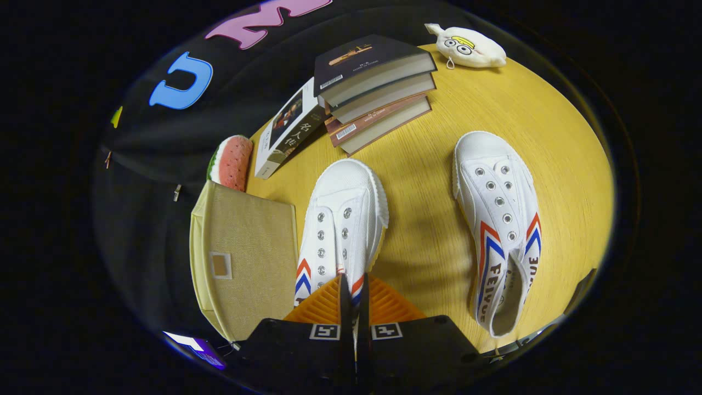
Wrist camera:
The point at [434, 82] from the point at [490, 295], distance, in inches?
I'd say 12 in.
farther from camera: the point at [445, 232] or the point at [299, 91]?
The point at [299, 91] is further.
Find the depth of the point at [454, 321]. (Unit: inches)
It's 6 in away.
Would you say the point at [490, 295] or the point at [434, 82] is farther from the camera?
I think the point at [434, 82].
